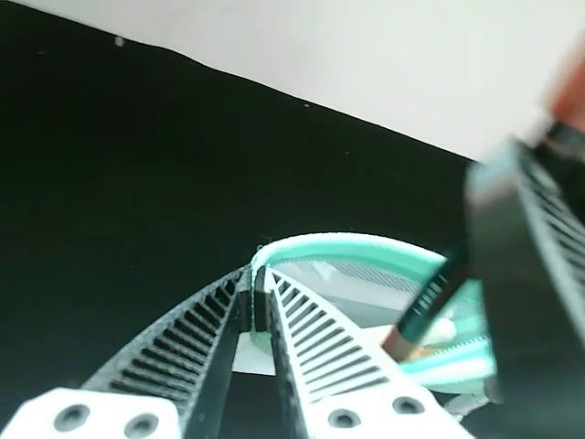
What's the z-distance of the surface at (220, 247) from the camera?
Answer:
257 mm
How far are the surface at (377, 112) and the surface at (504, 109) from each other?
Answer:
101 mm
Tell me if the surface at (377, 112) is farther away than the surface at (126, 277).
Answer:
yes
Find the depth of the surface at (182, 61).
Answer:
259 mm
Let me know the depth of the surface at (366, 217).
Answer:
283 mm
